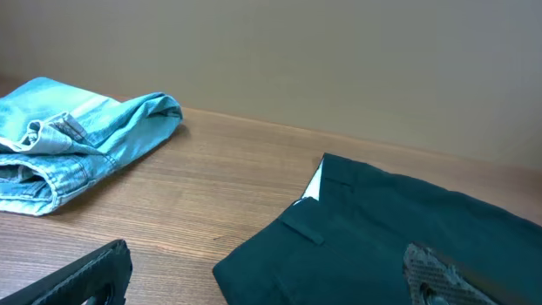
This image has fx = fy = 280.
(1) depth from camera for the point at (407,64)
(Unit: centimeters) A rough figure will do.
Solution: about 56 cm
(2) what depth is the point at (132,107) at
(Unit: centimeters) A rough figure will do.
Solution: about 42 cm
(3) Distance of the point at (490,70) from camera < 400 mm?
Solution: no
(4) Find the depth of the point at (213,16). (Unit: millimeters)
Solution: about 520 mm
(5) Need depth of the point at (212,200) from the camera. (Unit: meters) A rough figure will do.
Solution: about 0.37 m
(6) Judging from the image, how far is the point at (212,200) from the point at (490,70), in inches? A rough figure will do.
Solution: about 24 in
